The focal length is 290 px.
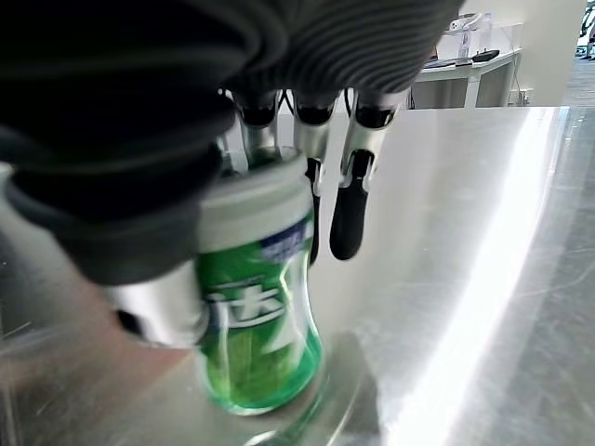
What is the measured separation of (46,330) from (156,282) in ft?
0.642

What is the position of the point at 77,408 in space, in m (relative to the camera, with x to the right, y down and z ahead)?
(-0.103, 0.085, 0.148)

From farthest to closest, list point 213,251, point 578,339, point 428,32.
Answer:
point 578,339
point 213,251
point 428,32

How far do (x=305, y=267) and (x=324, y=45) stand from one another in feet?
0.221

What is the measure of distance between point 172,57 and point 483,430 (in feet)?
0.489

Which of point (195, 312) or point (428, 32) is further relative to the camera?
point (195, 312)

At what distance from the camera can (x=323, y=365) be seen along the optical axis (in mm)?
142

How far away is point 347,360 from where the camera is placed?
0.144 m

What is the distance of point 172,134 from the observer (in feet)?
0.171

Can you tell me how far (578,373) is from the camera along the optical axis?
11.9cm

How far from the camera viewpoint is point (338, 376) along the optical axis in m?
0.138

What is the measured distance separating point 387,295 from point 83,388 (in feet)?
0.578

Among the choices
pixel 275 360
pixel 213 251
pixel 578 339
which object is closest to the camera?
pixel 213 251

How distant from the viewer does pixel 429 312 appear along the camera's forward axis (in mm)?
161

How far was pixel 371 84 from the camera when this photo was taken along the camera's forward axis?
2.98 inches

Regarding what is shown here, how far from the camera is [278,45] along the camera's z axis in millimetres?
59

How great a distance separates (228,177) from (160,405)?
122 mm

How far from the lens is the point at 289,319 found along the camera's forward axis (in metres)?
0.106

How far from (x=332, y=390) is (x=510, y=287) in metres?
0.118

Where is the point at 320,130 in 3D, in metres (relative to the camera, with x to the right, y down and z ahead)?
(0.015, -0.045, 0.121)

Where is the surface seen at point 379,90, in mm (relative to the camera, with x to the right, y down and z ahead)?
(26, -41, 80)

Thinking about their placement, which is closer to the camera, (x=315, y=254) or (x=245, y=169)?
(x=245, y=169)

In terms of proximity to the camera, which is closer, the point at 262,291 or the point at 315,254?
the point at 262,291
